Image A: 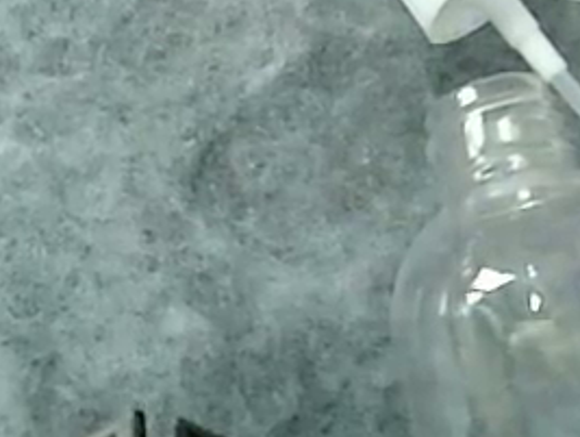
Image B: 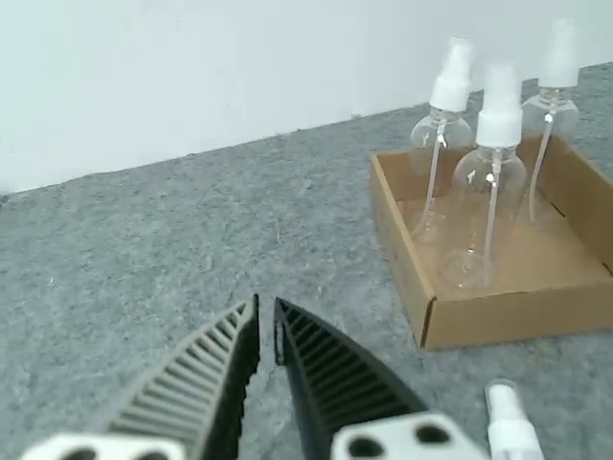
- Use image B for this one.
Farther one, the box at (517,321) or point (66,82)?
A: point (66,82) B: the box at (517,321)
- A
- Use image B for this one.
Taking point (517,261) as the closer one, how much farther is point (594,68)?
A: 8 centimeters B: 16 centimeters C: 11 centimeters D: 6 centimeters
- B
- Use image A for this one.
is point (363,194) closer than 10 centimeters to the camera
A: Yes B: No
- B
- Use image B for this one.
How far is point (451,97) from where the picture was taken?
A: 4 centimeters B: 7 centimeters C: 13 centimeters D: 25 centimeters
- D
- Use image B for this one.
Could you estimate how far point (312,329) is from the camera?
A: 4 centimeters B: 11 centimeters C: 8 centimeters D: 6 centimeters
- B
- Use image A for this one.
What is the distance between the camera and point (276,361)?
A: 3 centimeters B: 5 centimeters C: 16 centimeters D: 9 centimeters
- C
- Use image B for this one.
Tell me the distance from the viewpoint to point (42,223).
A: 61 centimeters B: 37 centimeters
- B
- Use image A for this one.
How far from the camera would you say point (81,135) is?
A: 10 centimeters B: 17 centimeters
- B
